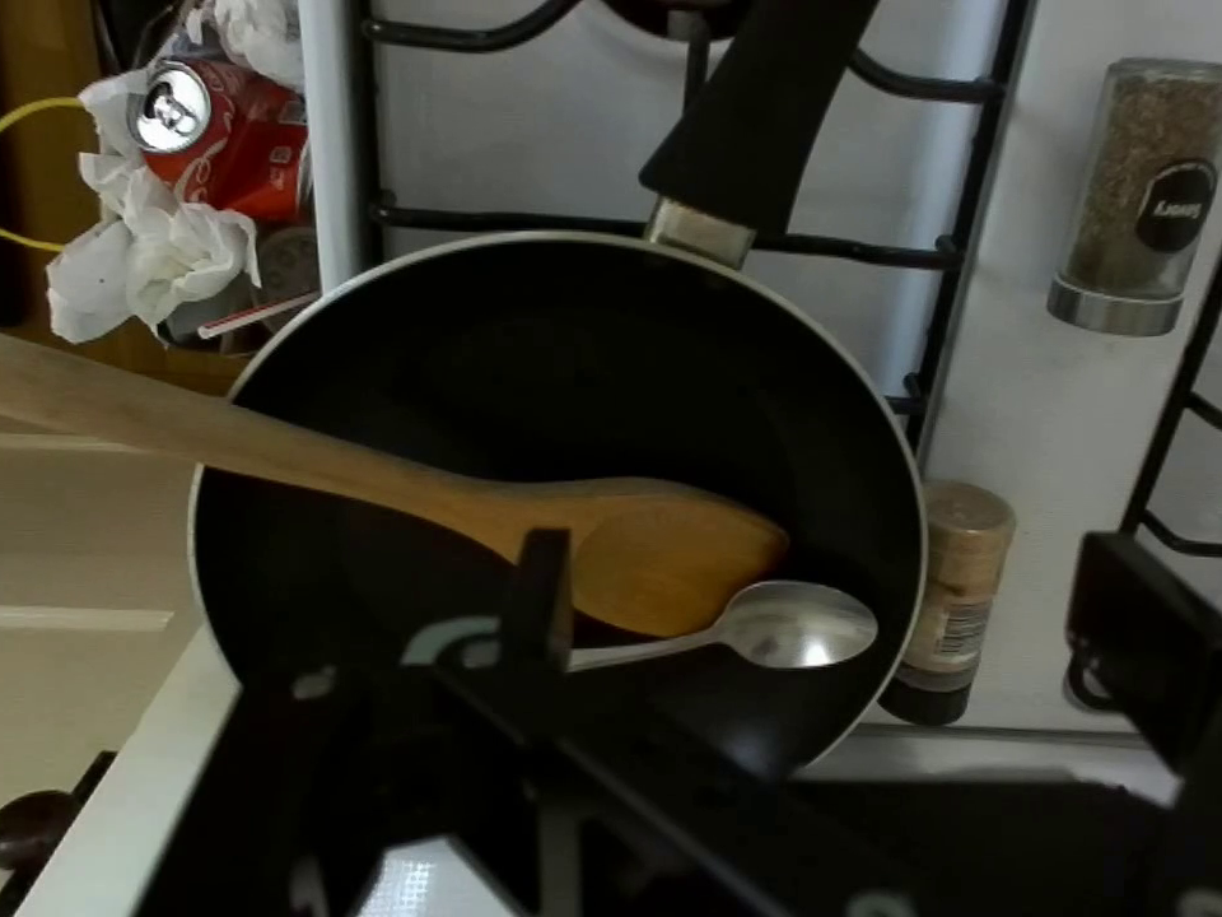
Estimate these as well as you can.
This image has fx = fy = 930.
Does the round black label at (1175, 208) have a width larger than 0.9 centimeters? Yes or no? Yes
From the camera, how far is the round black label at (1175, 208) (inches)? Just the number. 12.5
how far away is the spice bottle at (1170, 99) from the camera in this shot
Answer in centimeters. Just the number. 30.8
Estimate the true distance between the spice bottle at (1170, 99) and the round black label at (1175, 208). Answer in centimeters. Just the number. 3.5
